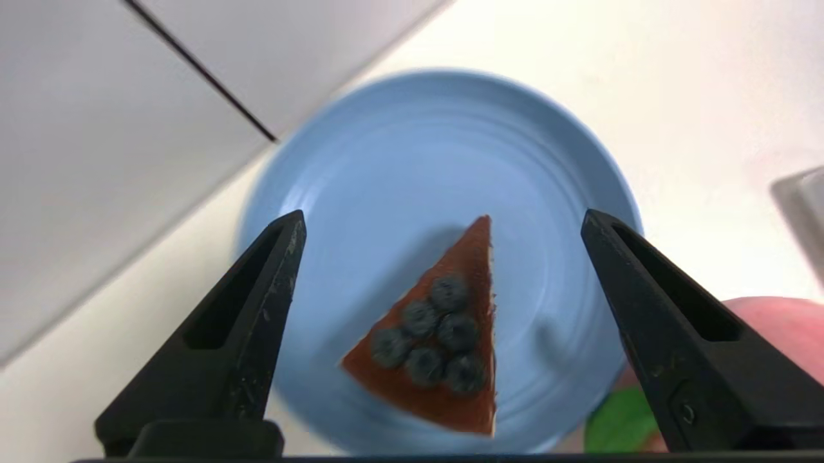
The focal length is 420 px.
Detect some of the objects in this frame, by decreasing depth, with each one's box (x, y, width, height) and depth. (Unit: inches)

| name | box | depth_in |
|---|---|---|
| blue plate | [239, 71, 402, 384] | 9.8 |
| gray metal object | [772, 166, 52, 118] | 8.3 |
| blueberry pie slice | [342, 215, 154, 222] | 6.9 |
| green object | [584, 388, 75, 65] | 6.5 |

